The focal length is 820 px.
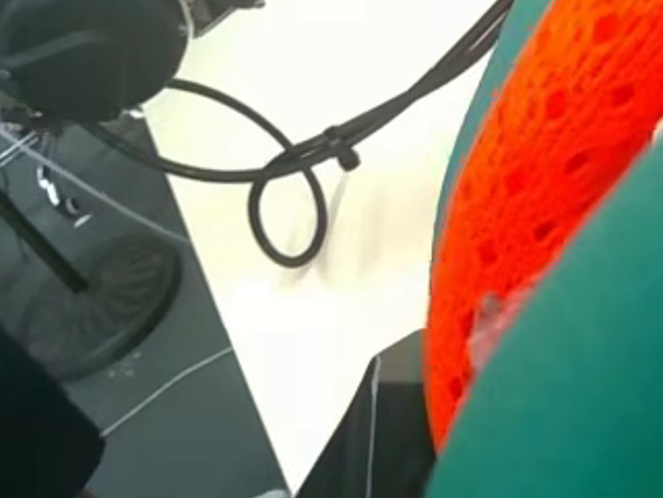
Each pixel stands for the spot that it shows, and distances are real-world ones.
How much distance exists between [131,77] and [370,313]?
0.126 metres

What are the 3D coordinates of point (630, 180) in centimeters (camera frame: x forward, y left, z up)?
(5.0, -1.9, 0.4)

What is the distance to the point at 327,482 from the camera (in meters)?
0.070

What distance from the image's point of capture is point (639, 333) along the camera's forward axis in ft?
0.152

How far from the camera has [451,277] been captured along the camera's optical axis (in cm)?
6.5

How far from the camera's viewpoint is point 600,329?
4.8 cm

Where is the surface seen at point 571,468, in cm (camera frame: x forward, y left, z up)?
(4.8, -1.5, -1.3)

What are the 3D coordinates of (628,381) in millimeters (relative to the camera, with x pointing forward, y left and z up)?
(46, -18, -8)

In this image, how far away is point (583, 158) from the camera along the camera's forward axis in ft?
0.196

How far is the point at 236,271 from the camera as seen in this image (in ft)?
1.270

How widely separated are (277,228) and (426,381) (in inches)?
12.88

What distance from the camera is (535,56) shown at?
0.194ft

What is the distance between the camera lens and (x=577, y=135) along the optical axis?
0.059m

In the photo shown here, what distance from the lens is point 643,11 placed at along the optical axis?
0.056m
